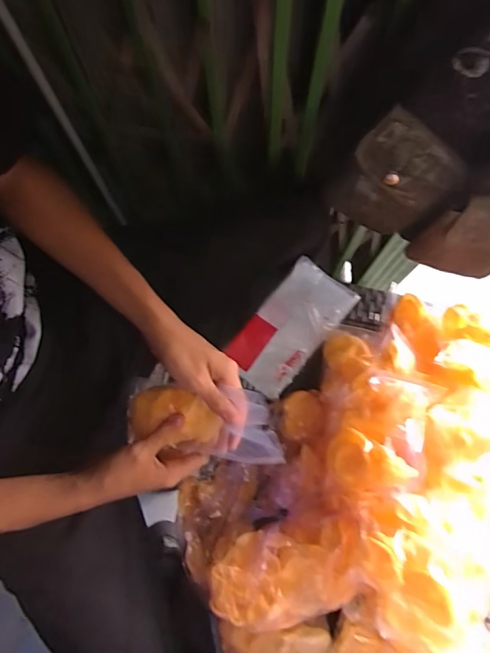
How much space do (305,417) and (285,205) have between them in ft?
1.001

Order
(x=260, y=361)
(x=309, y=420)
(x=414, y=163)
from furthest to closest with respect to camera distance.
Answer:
(x=260, y=361) > (x=309, y=420) > (x=414, y=163)

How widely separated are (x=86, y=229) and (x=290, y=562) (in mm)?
435

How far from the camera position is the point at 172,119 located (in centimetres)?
62.9

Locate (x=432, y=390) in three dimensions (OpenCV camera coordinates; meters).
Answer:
(0.220, 0.075, 0.509)

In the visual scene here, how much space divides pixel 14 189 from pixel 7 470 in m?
0.289

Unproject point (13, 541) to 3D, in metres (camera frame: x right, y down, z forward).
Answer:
(-0.250, 0.233, 0.471)

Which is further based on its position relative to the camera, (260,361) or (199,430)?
(260,361)

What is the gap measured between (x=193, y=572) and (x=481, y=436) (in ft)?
1.235

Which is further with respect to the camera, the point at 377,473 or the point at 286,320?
the point at 286,320

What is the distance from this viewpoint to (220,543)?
0.548 m

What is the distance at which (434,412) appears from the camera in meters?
0.497

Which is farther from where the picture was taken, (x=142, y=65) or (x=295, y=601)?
(x=142, y=65)

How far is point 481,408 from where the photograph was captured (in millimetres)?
502

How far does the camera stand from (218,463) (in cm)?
60.6

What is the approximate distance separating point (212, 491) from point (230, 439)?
0.168 meters

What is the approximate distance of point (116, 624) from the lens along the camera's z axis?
1.598 feet

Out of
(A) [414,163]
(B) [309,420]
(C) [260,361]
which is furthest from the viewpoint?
(C) [260,361]

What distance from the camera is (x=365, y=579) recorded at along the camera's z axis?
496mm

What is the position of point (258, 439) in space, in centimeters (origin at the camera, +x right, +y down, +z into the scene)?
(1.3, 10.7, 41.2)

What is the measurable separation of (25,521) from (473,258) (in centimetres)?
59.8

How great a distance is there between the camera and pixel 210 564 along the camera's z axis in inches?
20.90

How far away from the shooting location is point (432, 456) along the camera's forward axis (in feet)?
1.653
